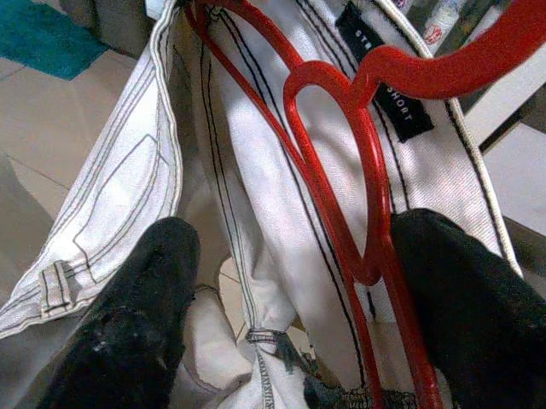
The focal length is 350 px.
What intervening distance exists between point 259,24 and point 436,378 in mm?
120

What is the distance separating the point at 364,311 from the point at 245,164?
0.270 ft

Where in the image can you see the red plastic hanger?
(342, 171)

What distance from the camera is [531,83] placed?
1.809 feet

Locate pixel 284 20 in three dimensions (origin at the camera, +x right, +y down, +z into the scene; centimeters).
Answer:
(0.4, -6.5, 12.3)

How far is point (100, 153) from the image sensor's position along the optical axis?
18.1 centimetres

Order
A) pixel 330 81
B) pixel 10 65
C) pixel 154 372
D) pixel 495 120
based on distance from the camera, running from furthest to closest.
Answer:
pixel 10 65, pixel 495 120, pixel 330 81, pixel 154 372

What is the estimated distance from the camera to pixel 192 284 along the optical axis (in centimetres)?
8.8

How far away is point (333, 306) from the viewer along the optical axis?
147 millimetres

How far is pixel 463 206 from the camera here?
9.5 centimetres

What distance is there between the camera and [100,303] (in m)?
0.06

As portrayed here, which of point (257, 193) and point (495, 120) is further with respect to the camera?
point (495, 120)

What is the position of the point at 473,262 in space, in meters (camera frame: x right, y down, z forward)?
(0.040, 0.013, 0.070)

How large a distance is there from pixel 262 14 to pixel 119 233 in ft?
0.37

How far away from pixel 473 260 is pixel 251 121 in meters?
0.11

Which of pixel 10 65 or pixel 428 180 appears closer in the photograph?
pixel 428 180

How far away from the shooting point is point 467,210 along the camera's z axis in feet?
0.31

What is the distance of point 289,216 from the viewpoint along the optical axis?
0.503 feet
